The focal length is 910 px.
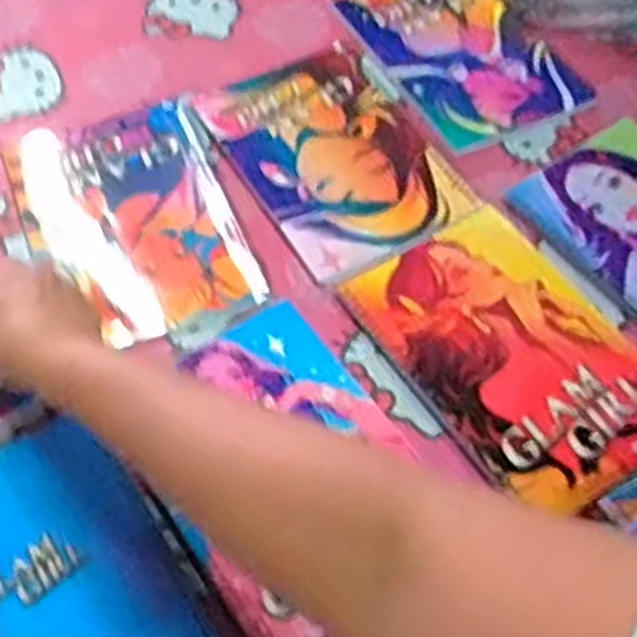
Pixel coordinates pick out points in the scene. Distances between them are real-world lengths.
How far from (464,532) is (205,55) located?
52.5cm

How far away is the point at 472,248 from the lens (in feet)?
2.215

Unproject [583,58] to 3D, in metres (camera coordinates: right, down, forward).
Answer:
(0.228, -0.228, 0.805)

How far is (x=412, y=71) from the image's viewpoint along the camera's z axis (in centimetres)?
76.5

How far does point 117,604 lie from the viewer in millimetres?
510

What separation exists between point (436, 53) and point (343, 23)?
8.5 centimetres

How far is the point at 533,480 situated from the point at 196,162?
1.025ft

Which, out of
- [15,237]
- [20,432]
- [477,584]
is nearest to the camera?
[477,584]

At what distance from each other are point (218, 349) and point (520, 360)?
7.80 inches

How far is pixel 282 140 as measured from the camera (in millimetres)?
710

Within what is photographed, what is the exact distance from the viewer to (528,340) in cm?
64.3

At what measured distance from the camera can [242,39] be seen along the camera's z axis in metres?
0.771

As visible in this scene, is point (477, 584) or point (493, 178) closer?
point (477, 584)

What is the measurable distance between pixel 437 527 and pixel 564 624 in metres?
0.051

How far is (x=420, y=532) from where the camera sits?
13.81 inches

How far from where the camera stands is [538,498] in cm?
58.0

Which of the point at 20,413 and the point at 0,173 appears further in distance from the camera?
the point at 0,173

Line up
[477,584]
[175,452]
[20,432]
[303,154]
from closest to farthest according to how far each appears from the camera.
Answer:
[477,584] → [175,452] → [20,432] → [303,154]

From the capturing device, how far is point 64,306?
1.734 feet

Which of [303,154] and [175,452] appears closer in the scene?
[175,452]

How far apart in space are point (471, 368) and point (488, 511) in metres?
0.279

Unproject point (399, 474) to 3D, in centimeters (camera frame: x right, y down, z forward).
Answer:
(3.0, 5.9, 37.3)

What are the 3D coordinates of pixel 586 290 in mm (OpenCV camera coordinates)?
(186, -23, 675)
